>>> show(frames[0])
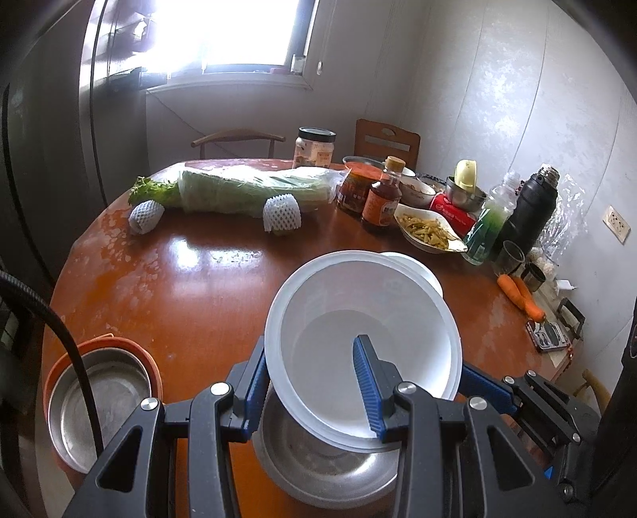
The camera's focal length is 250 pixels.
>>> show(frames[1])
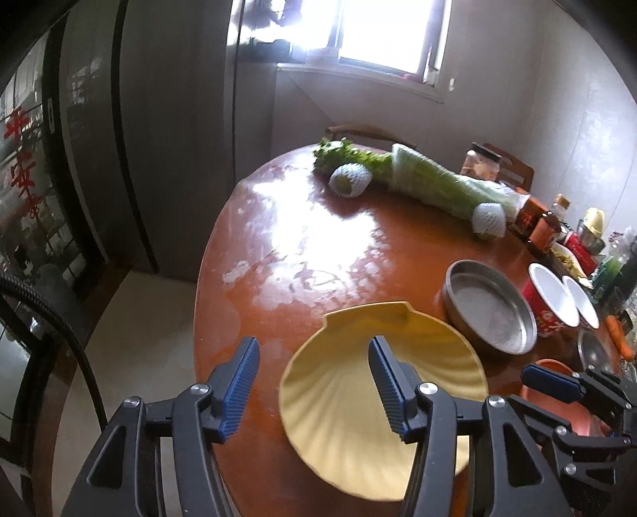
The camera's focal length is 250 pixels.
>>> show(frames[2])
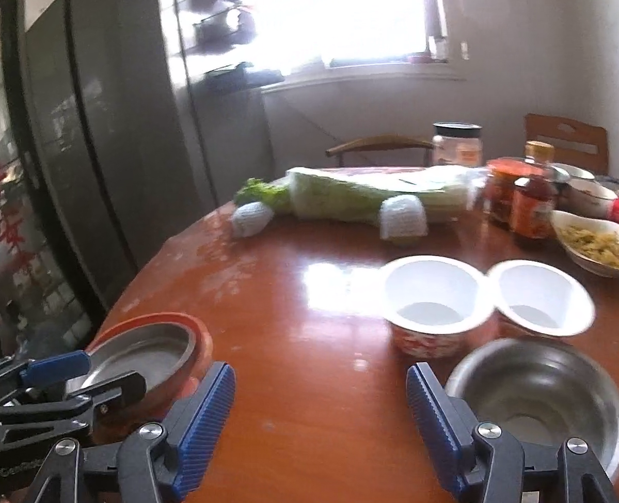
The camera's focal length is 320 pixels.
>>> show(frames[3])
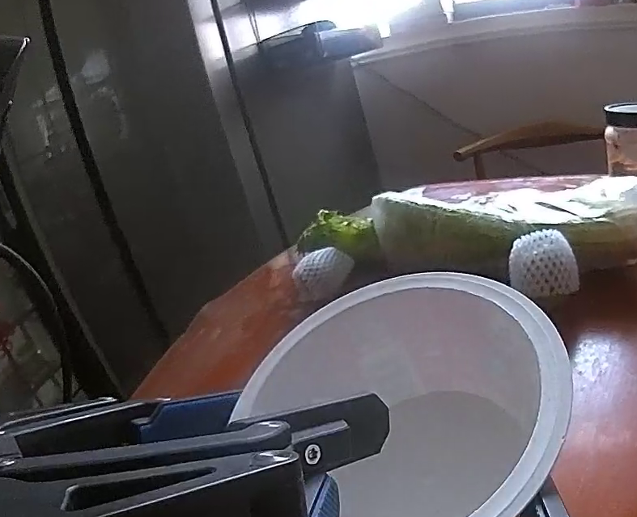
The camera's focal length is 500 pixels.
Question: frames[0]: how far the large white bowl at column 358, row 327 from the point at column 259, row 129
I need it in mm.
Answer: Between the large white bowl at column 358, row 327 and the point at column 259, row 129, the distance is 1352 millimeters.

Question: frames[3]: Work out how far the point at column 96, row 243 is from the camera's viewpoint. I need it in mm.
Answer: The depth of the point at column 96, row 243 is 1376 millimeters.

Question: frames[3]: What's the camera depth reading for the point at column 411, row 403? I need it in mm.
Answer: The range from the camera to the point at column 411, row 403 is 180 millimeters.

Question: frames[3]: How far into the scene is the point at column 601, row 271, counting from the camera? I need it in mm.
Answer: The distance between the camera and the point at column 601, row 271 comes out to 432 millimeters.

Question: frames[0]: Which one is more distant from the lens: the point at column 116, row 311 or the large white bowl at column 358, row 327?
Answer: Of the two, the point at column 116, row 311 and the large white bowl at column 358, row 327, the farther is the point at column 116, row 311.

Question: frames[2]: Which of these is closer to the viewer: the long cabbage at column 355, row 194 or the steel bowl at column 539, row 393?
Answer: Between the long cabbage at column 355, row 194 and the steel bowl at column 539, row 393, the one closer to the camera is the steel bowl.

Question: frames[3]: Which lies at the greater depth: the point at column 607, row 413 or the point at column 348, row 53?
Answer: From the camera's viewpoint, the farther of the point at column 607, row 413 and the point at column 348, row 53 is the point at column 348, row 53.

